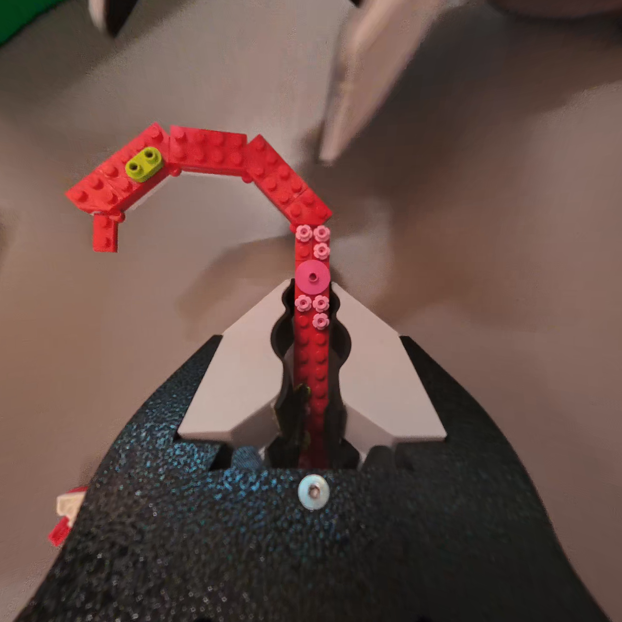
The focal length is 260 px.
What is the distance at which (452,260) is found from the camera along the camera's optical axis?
15.1 centimetres

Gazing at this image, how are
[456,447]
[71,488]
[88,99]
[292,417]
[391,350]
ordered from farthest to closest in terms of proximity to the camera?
[88,99] → [71,488] → [292,417] → [391,350] → [456,447]

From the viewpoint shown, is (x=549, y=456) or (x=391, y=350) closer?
(x=391, y=350)

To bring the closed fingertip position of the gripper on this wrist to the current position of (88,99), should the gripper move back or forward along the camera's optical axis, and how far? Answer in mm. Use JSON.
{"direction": "forward", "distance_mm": 36}

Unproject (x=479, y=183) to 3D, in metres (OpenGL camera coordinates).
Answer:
(0.100, 0.076, -0.154)

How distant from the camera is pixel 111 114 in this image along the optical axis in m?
0.185

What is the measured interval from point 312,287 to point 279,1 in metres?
0.218

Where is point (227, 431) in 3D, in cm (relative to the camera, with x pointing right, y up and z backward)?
(-2.0, -2.9, -6.4)

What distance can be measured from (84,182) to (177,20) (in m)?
0.177

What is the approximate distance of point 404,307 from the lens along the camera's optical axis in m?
0.150

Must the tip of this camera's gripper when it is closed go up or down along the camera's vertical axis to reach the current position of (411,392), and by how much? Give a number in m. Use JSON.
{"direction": "down", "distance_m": 0.038}

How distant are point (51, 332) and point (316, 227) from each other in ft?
0.602

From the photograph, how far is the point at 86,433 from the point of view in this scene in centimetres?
15.7

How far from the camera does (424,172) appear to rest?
0.159 meters

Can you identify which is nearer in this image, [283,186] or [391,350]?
[391,350]

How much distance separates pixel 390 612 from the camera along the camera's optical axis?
1.46 inches

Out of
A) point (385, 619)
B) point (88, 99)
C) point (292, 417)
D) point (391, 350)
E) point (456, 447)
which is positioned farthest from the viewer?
point (88, 99)

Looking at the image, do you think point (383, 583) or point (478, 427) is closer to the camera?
point (383, 583)

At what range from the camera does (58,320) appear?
16.9cm

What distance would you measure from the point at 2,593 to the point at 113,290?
182 millimetres

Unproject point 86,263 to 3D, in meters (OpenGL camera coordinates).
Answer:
(-0.148, 0.031, -0.172)

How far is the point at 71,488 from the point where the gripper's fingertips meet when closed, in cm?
18.5

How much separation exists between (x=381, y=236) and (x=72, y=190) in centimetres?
14.8

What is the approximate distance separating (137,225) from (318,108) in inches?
5.57

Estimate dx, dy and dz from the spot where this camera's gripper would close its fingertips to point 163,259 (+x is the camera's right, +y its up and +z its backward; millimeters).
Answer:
(-95, 18, -15)

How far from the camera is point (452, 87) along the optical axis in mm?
163

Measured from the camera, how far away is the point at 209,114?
6.99 inches
